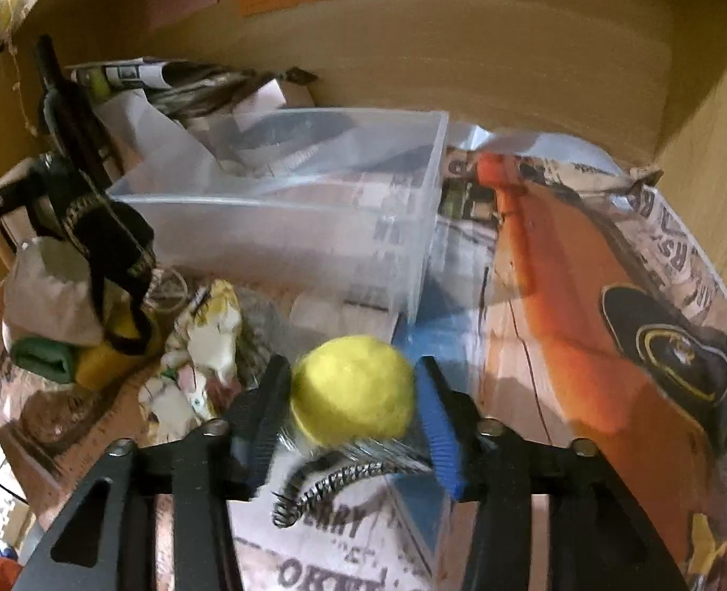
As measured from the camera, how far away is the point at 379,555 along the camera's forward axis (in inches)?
3.95

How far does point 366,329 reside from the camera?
190mm

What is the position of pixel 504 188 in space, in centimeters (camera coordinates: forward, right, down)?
(29.9, 14.4, -10.7)

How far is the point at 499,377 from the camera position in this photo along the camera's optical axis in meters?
0.160

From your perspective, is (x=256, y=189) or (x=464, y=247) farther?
(x=256, y=189)

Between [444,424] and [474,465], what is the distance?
18mm

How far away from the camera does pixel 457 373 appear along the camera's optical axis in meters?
0.165

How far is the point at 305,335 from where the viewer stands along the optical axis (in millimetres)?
186

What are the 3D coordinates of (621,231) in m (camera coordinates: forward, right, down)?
(0.241, 0.251, -0.059)

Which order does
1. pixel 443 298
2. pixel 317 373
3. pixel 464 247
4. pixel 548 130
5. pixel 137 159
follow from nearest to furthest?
pixel 317 373
pixel 443 298
pixel 464 247
pixel 137 159
pixel 548 130

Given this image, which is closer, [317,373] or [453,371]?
[317,373]

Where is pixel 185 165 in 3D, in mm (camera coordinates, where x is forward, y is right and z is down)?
(315, -203, -148)

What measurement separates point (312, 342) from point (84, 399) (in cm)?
16.5

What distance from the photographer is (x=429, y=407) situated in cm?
9.9

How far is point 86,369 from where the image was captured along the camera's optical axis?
0.143 meters

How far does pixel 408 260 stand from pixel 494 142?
0.261 m

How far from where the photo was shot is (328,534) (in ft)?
0.363

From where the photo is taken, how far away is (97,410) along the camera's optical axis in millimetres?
147

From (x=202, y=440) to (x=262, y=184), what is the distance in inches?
11.75

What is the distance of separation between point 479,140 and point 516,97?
0.230 ft

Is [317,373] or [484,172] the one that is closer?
[317,373]

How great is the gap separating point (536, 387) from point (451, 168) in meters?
0.259

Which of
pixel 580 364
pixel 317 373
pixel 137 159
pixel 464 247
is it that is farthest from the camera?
pixel 137 159
